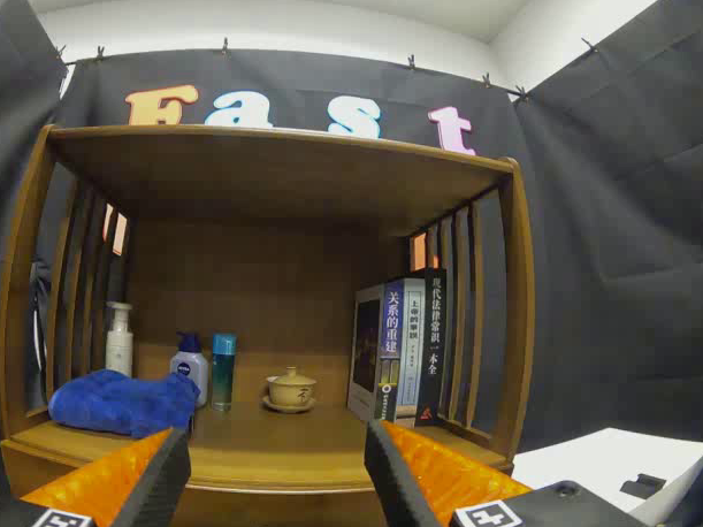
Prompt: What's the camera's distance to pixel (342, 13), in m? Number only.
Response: 1.58

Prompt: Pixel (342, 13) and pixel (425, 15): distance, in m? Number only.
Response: 0.57

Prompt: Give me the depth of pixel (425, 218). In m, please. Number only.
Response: 0.61

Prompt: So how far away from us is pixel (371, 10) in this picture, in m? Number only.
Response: 1.65

